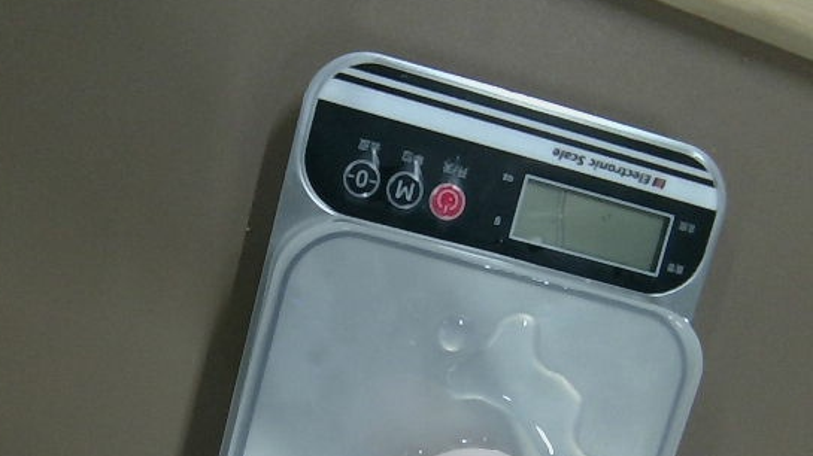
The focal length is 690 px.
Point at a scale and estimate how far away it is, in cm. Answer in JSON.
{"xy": [490, 252], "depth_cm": 22.7}
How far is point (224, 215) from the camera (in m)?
0.24
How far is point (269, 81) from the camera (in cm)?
23.5
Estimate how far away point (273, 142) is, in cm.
23.8
